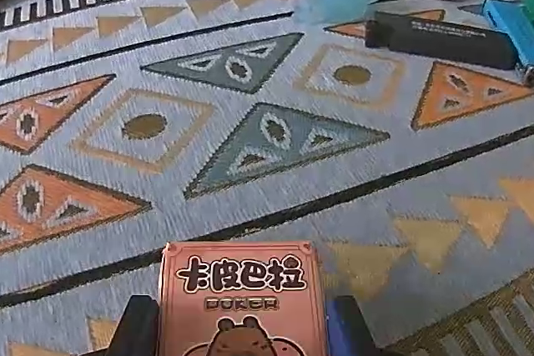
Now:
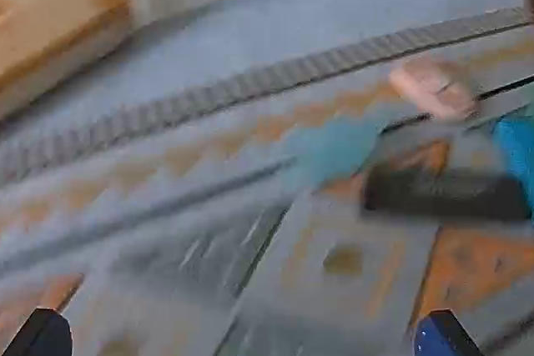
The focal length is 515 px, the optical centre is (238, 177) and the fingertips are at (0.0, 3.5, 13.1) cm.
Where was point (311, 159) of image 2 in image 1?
[321, 9]
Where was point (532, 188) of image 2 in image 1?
[517, 41]
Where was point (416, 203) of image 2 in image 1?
[415, 44]
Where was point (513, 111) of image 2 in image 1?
out of view
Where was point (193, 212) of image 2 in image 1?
[215, 37]
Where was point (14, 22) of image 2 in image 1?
out of view
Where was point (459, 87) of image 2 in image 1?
out of view
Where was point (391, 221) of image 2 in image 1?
[393, 55]
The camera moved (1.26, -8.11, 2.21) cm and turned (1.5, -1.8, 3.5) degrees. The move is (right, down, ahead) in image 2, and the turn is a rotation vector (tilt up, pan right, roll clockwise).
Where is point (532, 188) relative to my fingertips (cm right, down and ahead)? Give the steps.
In image 1: (517, 41)
Lens distortion: too large to triangulate
Depth ≈ 21.4 cm
Right of the camera ≈ 13.9 cm
Down from the camera ≈ 0.5 cm
From the fingertips = (right, down, depth) - fingertips = (13.9, 0.5, 21.4) - (0.0, 3.5, 13.1) = (13.9, -3.0, 8.3) cm
Would closing now pinch that exact spot? no
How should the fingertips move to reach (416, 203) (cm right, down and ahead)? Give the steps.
In image 1: (415, 44)
Lens distortion: too large to triangulate
Depth ≈ 21.8 cm
Right of the camera ≈ 7.9 cm
Down from the camera ≈ 1.2 cm
From the fingertips = (right, down, depth) - fingertips = (7.9, 1.2, 21.8) - (0.0, 3.5, 13.1) = (7.9, -2.3, 8.7) cm
Would closing now pinch that exact spot? no
